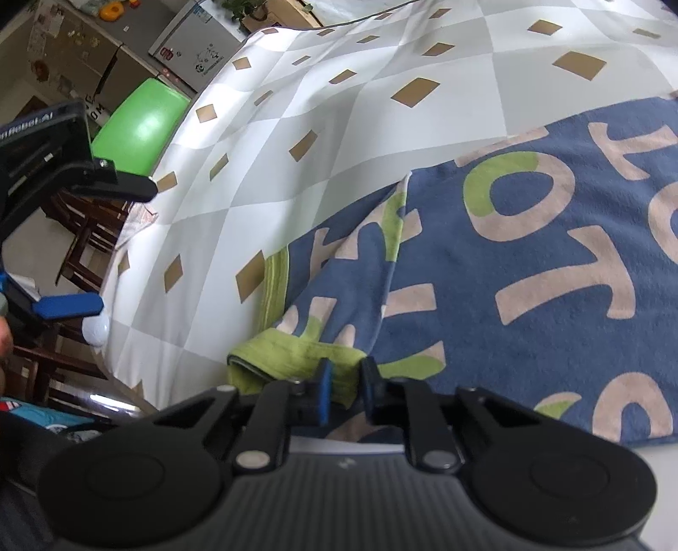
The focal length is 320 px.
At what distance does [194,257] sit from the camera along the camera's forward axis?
0.385 meters

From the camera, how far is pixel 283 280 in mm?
250

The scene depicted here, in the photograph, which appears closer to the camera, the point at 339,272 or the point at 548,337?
the point at 548,337

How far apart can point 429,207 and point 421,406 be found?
14.2cm

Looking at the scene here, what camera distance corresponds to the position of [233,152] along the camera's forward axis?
1.458 ft

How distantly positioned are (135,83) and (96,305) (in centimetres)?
211.3

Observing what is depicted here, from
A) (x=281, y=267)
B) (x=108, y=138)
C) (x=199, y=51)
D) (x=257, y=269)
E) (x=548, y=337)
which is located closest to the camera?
(x=548, y=337)

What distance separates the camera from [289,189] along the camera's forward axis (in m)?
0.345

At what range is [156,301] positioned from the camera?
40.0 cm

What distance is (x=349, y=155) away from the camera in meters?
0.278

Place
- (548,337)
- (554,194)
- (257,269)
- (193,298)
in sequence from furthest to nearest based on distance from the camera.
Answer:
(193,298) → (257,269) → (554,194) → (548,337)

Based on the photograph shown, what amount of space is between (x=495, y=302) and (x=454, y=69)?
0.826 feet

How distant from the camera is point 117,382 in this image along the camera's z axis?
0.378m

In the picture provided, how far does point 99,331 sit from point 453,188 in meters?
0.567

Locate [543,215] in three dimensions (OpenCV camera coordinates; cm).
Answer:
(10.8, -4.2, 14.5)

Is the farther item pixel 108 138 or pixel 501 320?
pixel 108 138

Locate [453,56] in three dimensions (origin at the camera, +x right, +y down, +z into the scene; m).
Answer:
(0.142, -0.313, 0.314)

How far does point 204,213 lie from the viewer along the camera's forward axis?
41.2 centimetres

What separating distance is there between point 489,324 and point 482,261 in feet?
0.117

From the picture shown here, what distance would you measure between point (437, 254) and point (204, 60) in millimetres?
1901

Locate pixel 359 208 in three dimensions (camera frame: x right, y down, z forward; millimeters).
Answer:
(10, -61, 224)

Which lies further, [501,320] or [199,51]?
[199,51]

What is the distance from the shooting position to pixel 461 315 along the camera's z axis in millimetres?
152
